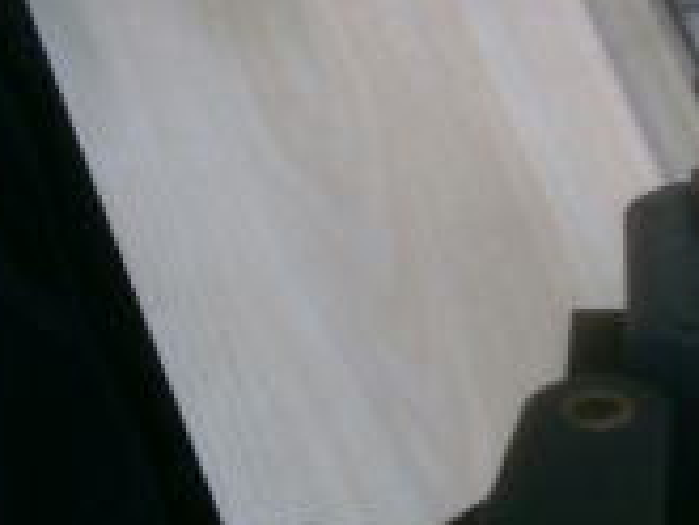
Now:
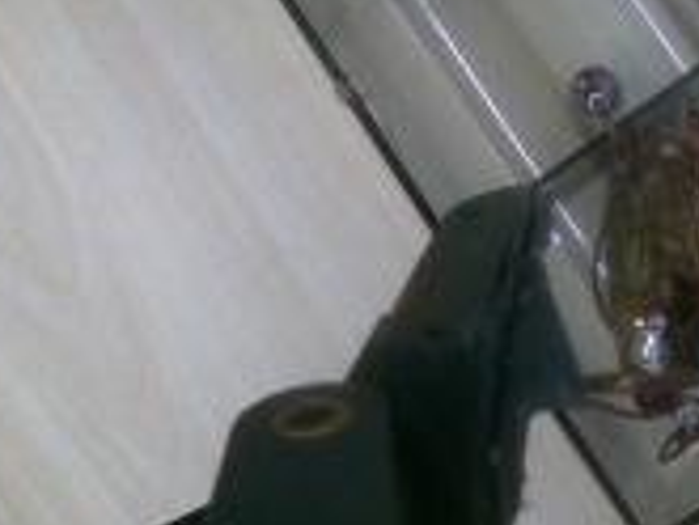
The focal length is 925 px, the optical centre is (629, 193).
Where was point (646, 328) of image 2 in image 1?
moved
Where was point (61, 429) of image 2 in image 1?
[320, 321]
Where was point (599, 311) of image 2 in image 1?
out of view
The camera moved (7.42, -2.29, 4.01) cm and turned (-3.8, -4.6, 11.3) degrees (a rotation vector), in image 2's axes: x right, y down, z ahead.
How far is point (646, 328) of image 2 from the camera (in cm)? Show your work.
Same point in image 1: it moved, so can't triangulate
Estimated depth ≈ 17.3 cm
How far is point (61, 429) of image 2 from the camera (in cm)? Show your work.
Same point in image 1: (320, 321)
Lens distortion: small
With the camera's turn undone = (320, 321) rotated by (3.8, 4.6, -11.3) degrees = (426, 306)
Parallax in x = 426 − 61 = 365 px
Pixels from centre = 426 − 629 = -203 px
Depth = (focal length × move right − pixels from centre × move ahead) / parallax = (925 × 7.42 − (-203) × 4.01) / 365 = (6863.5 − (-814.03)) / 365 = 7677.53 / 365 = 21.0 cm
